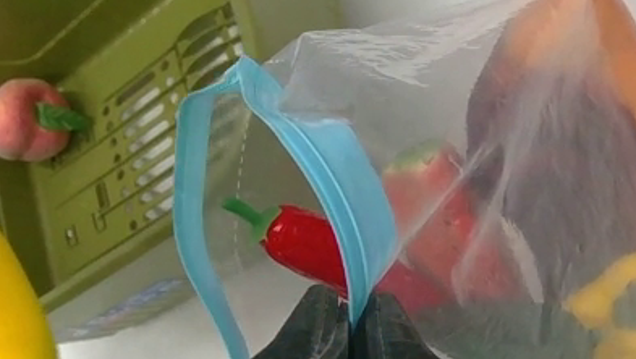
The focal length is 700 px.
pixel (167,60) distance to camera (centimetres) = 58.8
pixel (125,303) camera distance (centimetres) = 47.5
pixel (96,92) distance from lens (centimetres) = 62.8
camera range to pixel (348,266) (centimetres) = 12.7
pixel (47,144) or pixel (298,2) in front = pixel (298,2)
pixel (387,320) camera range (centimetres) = 11.7
